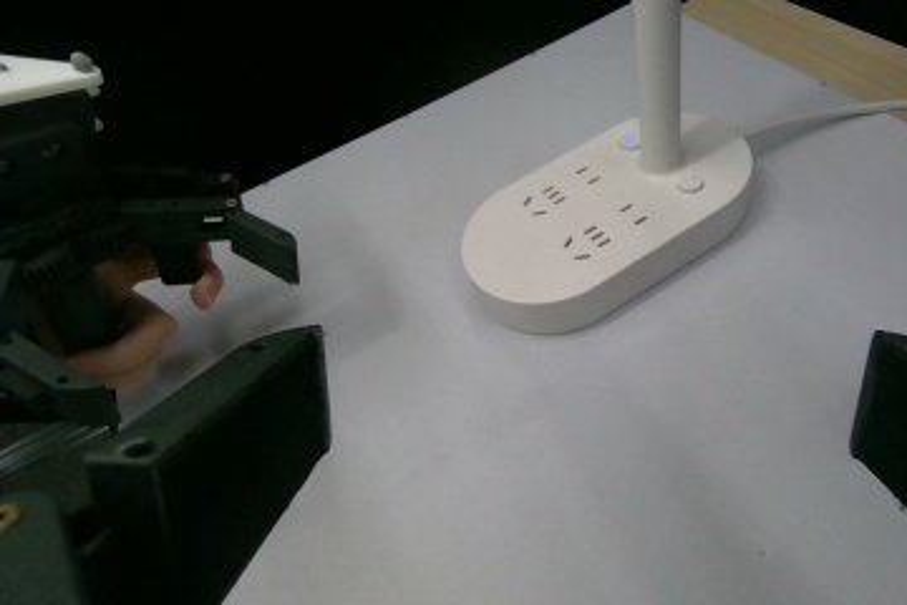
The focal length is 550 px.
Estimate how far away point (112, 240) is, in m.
0.243
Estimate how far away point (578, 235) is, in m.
0.298
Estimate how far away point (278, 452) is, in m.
0.073
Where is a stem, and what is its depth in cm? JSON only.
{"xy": [656, 76], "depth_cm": 26.6}
